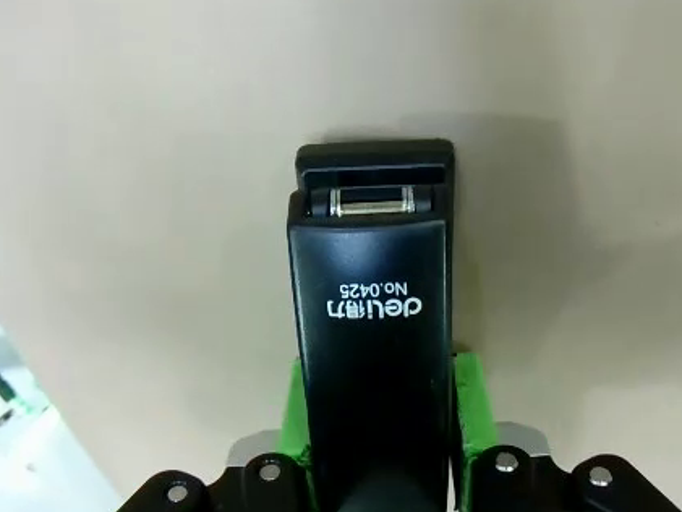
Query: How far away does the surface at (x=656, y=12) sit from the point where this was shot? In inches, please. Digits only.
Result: 3.6
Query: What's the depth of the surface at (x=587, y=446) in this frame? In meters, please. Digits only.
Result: 0.159
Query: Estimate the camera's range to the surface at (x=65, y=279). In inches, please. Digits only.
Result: 6.9
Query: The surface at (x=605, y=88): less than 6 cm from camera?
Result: No.
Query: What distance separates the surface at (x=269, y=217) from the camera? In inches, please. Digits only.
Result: 5.5
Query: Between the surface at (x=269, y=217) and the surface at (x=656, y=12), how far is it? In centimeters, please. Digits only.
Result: 9.7
